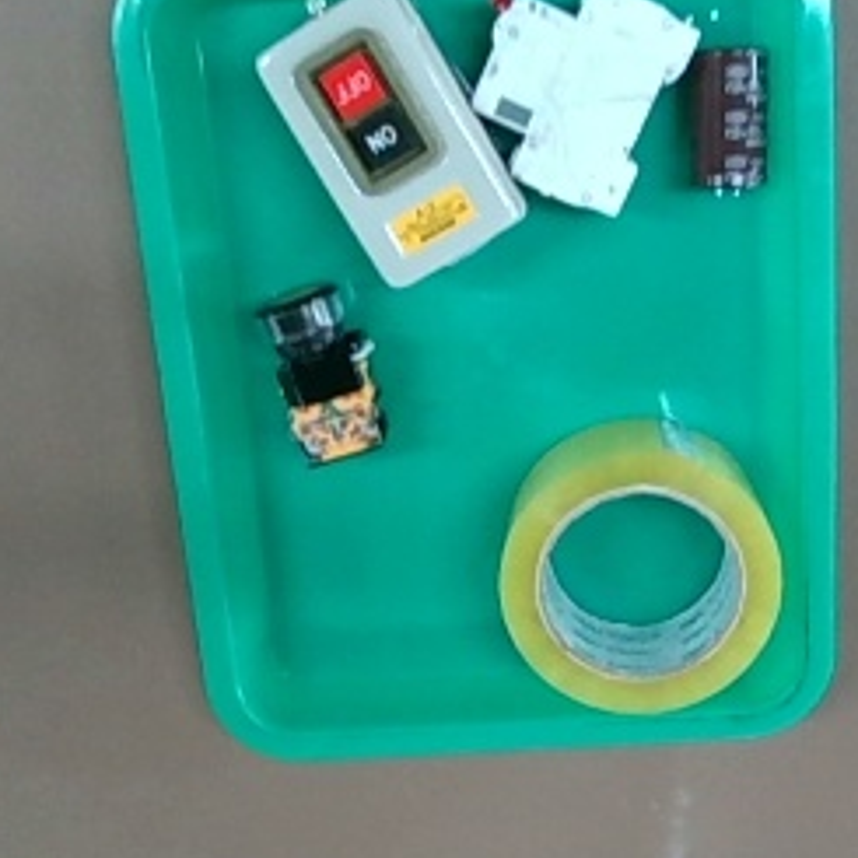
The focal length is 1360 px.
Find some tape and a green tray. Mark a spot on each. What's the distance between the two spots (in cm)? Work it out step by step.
Tape: at (674, 663), depth ≈ 54.8 cm
Green tray: at (341, 579), depth ≈ 58.5 cm
Difference in the image plane ≈ 14.2 cm
Depth difference = 58.5 - 54.8 = 3.7 cm
Total distance = √(difference in the image plane² + depth difference²) = √(14.2² + 3.7²) = 14.7 cm
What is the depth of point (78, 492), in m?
0.576
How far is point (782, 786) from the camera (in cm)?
61.2
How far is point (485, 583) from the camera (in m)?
0.585
